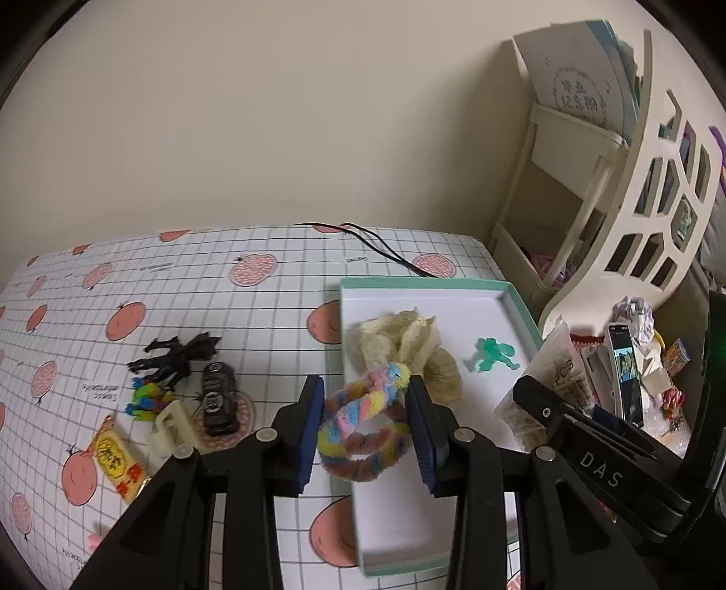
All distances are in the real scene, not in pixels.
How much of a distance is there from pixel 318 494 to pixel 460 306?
268 mm

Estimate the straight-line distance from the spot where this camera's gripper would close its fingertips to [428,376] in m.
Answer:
0.134

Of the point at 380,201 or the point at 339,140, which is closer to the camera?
the point at 339,140

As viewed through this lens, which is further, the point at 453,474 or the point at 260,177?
the point at 260,177

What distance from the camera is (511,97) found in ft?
1.087

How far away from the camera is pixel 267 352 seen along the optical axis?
0.897 feet

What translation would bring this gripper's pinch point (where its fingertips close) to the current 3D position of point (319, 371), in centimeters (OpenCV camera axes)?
(-4.1, 2.2, 13.6)

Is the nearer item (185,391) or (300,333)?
(185,391)

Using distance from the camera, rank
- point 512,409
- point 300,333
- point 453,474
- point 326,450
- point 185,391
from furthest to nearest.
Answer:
point 300,333 > point 185,391 > point 512,409 > point 326,450 > point 453,474

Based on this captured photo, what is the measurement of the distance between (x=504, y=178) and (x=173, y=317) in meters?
0.607

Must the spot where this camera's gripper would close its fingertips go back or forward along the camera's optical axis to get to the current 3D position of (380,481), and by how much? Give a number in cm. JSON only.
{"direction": "forward", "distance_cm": 6.7}

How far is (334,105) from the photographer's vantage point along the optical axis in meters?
0.353

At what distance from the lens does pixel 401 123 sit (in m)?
0.382

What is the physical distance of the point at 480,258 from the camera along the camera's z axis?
43.2cm

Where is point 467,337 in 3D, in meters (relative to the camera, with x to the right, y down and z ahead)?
(0.122, 0.029, 0.306)

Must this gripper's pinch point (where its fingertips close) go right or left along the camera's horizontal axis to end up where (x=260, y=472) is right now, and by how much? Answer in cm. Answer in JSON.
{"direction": "left", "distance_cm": 2.6}

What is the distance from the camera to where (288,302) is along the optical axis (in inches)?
12.71

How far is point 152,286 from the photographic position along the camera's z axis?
318 mm

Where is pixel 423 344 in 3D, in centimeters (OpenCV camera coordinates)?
(5.2, 2.7, 23.0)

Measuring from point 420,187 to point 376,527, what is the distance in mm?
513

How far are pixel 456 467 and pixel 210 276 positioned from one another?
14.66 inches

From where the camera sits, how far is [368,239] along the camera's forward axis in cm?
42.6

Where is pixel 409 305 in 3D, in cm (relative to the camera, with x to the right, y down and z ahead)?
(5.7, -0.8, 33.0)

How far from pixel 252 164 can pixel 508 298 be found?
46.4cm

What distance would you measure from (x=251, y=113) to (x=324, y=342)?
15.21 inches

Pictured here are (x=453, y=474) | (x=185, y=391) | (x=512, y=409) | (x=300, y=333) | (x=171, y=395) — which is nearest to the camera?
(x=453, y=474)

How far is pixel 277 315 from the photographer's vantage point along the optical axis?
308 mm
